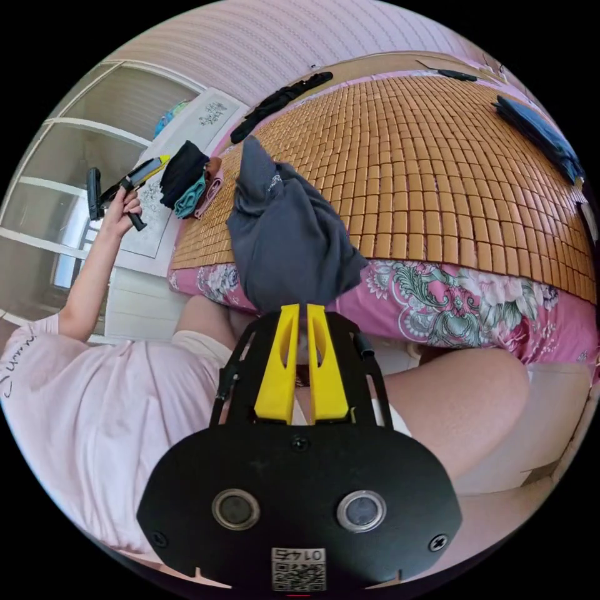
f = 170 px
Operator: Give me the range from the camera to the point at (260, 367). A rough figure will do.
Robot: about 7 centimetres
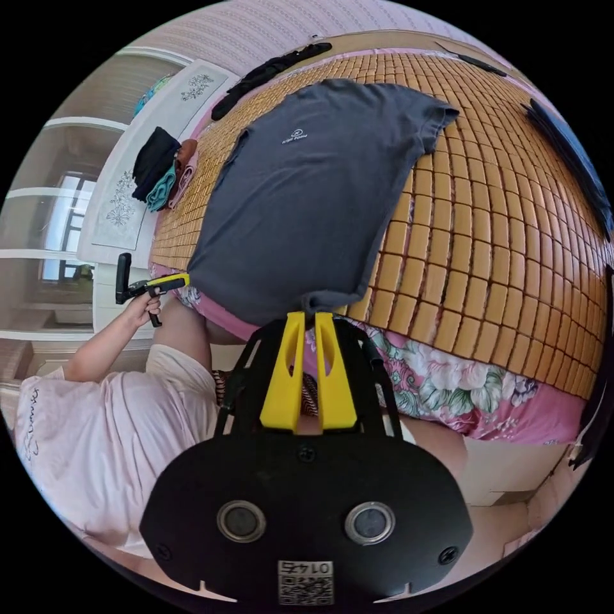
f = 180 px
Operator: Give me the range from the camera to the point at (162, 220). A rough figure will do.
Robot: about 76 centimetres
